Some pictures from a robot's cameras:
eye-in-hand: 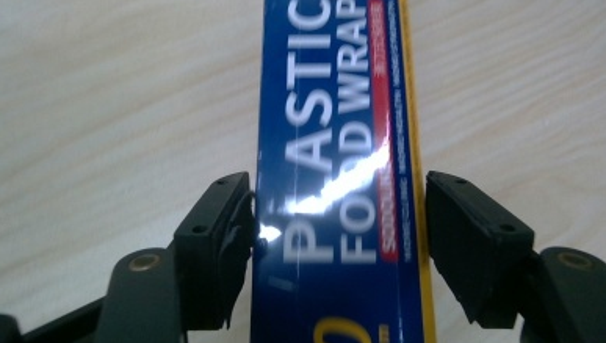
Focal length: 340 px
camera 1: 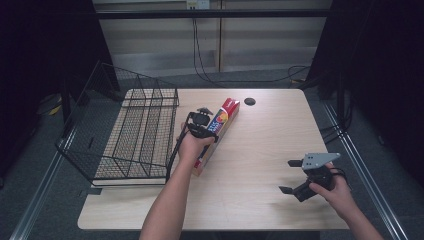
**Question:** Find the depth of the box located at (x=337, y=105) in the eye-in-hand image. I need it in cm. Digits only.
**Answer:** 9.2

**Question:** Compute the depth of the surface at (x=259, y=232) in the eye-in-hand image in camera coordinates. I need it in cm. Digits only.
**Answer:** 8.5

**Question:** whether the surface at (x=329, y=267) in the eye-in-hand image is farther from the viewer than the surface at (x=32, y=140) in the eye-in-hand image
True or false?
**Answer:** false

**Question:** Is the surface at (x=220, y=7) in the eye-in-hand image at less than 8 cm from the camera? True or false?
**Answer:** false

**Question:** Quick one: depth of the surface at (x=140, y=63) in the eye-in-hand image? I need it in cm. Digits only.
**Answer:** 15.9

